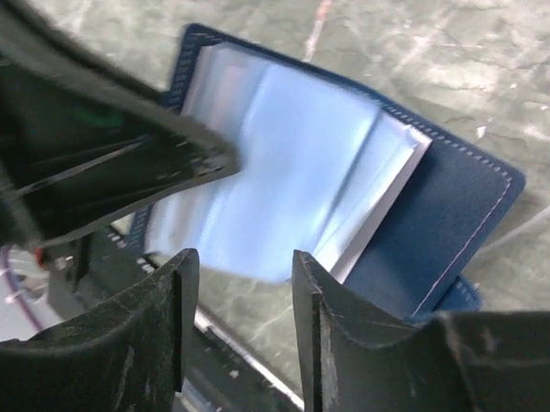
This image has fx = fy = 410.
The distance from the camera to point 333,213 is 0.165 m.
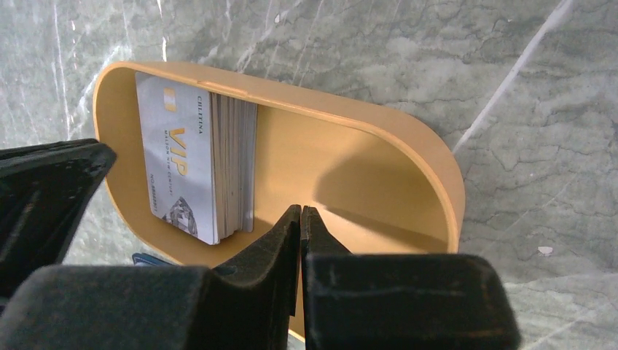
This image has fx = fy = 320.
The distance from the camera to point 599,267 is 0.113 m.
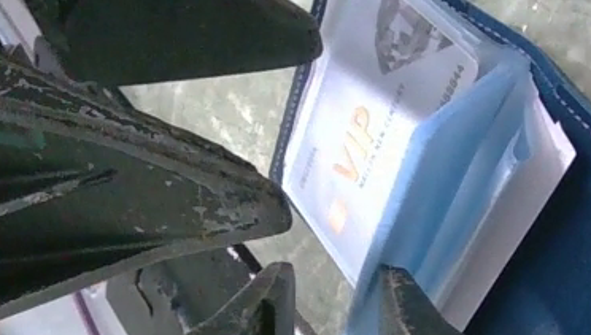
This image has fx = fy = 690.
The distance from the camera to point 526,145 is 0.167 m.
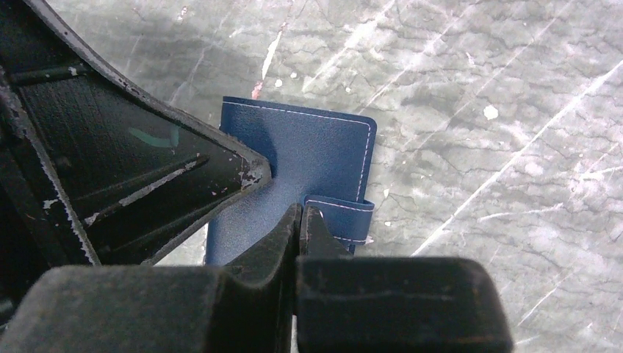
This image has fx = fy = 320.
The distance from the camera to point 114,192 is 0.100 m.
